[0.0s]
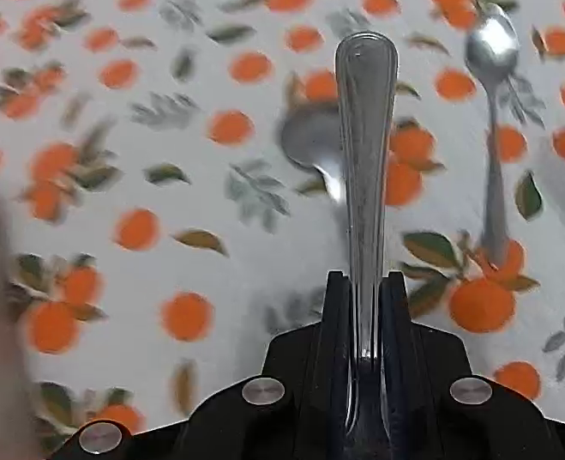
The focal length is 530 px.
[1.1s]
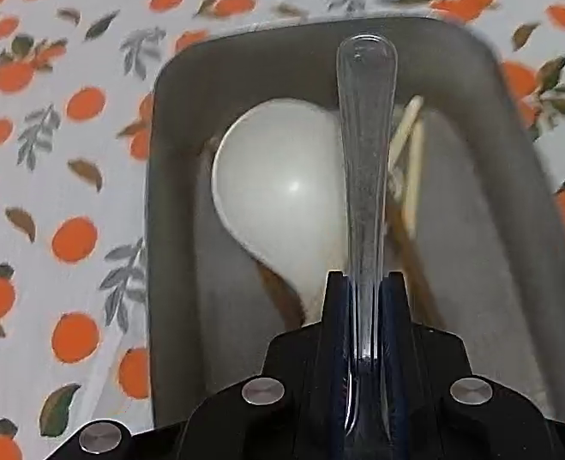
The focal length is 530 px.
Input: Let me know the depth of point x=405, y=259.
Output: 0.191 m
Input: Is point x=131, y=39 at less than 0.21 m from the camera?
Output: No
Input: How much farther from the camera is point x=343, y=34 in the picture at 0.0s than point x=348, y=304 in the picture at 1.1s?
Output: 0.165 m
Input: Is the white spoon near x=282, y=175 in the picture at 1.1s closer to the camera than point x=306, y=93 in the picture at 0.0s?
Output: Yes
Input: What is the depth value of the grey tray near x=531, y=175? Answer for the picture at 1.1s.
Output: 0.155 m
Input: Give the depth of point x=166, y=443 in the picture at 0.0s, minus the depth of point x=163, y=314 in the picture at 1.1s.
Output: -0.069 m
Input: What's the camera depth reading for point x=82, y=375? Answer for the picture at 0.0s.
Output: 0.209 m
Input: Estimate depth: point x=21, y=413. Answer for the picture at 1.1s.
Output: 0.181 m
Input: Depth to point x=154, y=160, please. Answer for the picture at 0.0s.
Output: 0.253 m
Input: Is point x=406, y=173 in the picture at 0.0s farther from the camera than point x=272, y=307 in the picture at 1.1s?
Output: Yes
